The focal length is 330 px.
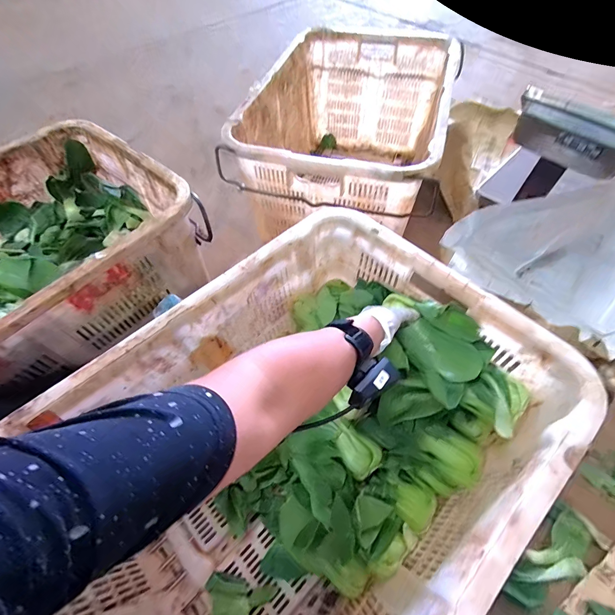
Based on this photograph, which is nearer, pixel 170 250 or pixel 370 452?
pixel 370 452

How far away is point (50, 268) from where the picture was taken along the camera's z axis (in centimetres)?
62.5

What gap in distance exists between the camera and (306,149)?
122.6 centimetres

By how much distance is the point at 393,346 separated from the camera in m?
0.491

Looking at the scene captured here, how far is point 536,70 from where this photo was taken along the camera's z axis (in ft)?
4.946

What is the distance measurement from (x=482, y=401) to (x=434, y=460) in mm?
121

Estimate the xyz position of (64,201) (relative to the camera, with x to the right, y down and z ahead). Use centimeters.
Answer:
(-56.6, -24.7, 76.2)

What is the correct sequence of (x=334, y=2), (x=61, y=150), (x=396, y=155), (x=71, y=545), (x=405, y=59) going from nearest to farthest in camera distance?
(x=71, y=545) < (x=61, y=150) < (x=405, y=59) < (x=396, y=155) < (x=334, y=2)

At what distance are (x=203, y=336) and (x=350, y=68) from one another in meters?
1.040

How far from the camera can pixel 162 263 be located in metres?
0.639

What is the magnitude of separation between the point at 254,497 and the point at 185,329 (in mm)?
362

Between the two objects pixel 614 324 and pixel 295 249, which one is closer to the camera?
pixel 295 249

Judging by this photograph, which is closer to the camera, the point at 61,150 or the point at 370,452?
the point at 370,452

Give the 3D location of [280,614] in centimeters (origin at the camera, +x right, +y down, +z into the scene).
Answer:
(-4.4, 50.9, 54.2)

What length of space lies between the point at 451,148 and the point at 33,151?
1.061 m

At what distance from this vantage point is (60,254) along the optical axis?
654mm

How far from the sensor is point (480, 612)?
0.928ft

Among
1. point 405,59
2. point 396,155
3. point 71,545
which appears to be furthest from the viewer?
point 396,155

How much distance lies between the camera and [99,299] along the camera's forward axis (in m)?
0.566

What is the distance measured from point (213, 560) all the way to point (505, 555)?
1.667 feet

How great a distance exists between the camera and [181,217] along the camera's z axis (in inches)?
23.48

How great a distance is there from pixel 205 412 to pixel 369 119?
125.7cm

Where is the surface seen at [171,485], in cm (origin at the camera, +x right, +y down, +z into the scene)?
(-7.8, 10.3, 18.9)
